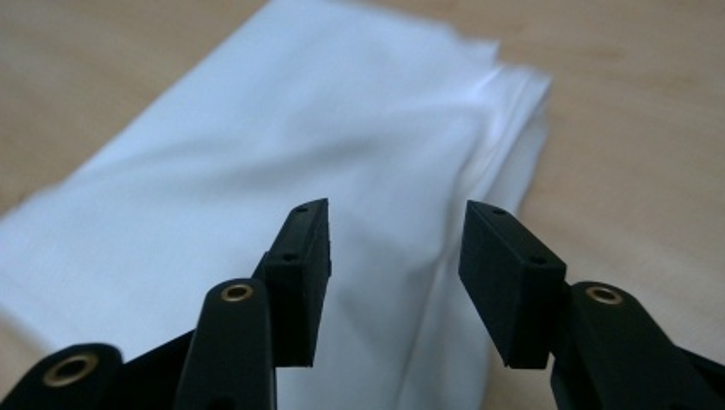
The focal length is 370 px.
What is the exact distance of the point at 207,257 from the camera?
5.97 inches

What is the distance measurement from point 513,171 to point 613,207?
40 millimetres

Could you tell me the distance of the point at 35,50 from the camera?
23.5cm

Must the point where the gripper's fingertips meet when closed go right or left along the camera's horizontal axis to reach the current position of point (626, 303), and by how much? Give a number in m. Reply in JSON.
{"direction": "right", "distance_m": 0.035}

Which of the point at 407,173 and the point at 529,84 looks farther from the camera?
the point at 529,84

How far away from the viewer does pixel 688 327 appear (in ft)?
0.405

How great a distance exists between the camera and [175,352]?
2.43 inches

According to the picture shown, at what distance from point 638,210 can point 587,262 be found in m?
0.032

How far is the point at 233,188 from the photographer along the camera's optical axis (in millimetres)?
166

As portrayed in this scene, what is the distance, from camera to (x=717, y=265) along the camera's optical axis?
0.132 metres

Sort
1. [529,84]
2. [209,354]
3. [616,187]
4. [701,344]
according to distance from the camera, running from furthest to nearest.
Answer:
1. [529,84]
2. [616,187]
3. [701,344]
4. [209,354]

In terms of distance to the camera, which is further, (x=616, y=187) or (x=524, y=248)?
(x=616, y=187)

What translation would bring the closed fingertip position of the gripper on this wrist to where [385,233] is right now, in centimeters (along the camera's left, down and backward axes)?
(0.2, 0.2, 0.4)

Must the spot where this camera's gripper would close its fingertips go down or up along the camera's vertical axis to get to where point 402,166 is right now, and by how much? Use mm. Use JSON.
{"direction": "up", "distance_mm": 20}

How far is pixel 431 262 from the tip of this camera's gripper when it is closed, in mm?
17

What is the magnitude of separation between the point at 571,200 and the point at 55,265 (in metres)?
0.218

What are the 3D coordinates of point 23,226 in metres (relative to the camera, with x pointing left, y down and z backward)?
(0.156, 0.010, -0.170)

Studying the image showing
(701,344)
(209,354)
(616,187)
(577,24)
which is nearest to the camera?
(209,354)

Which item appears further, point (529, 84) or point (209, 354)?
point (529, 84)

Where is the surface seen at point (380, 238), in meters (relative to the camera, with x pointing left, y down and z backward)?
(-0.005, 0.010, -0.108)

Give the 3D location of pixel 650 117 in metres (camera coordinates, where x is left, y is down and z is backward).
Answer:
(-0.128, -0.039, -0.164)

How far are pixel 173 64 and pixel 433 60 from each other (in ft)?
0.485

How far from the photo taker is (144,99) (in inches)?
7.97

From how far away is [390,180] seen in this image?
123mm

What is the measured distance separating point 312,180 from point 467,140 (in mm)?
62

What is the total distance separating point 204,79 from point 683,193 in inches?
9.05

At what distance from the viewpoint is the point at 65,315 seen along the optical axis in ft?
0.482
